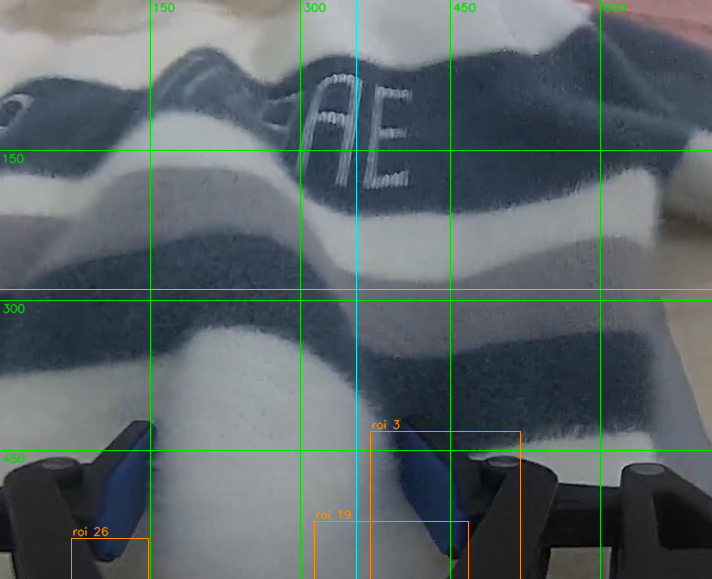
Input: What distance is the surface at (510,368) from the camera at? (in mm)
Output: The surface at (510,368) is at a depth of 161 mm.
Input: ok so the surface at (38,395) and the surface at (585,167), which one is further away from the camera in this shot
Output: Between the surface at (585,167) and the surface at (38,395), the one that lies farther from the camera is the surface at (585,167).
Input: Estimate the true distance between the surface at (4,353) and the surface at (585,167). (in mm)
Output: In the real scene, the surface at (4,353) and the surface at (585,167) are separated by 189 mm, point to point.
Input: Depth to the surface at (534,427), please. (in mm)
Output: The z-distance from the camera to the surface at (534,427) is 150 mm.
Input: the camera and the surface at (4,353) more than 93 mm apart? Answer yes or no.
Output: Yes
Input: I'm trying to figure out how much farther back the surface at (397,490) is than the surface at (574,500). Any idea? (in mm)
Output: Seen from the camera, the surface at (397,490) lies further off than the surface at (574,500) by about 33 mm.
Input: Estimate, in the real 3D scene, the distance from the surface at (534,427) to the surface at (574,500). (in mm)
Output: Straight-line distance, the surface at (534,427) to the surface at (574,500): 62 mm.
